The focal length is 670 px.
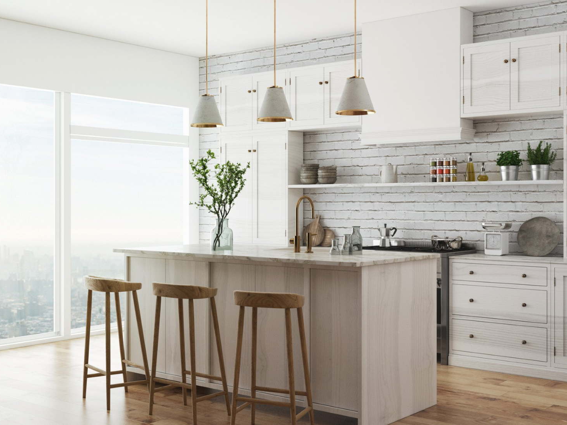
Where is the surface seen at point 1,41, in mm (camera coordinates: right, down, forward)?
(-2440, -1481, 5782)

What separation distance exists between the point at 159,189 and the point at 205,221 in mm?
659

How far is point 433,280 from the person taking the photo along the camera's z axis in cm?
409

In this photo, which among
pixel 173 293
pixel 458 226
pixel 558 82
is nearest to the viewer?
pixel 173 293

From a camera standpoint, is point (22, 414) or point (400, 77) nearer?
point (22, 414)

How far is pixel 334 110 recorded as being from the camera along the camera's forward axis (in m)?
6.15

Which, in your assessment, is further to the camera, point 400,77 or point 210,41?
point 210,41

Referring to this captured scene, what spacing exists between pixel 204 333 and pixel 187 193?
342 centimetres

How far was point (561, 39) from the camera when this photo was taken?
4.85 meters

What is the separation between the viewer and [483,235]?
5606mm

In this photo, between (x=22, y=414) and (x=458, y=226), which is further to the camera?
(x=458, y=226)

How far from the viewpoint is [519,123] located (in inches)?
213

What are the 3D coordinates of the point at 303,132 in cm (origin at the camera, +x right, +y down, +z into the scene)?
(20, -81, 671)

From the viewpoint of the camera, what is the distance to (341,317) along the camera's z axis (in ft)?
12.0

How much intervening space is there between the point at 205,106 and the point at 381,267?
5.27 feet

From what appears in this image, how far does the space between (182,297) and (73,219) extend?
3039 millimetres

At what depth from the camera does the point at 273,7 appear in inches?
219

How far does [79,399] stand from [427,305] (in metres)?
2.29

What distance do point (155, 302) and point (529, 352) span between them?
8.94 feet

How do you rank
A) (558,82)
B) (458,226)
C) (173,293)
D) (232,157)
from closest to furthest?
(173,293) → (558,82) → (458,226) → (232,157)

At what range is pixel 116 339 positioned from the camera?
628 cm

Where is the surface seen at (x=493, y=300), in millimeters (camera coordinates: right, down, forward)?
(1588, 662, 5025)

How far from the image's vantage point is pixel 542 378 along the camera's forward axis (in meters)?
4.81
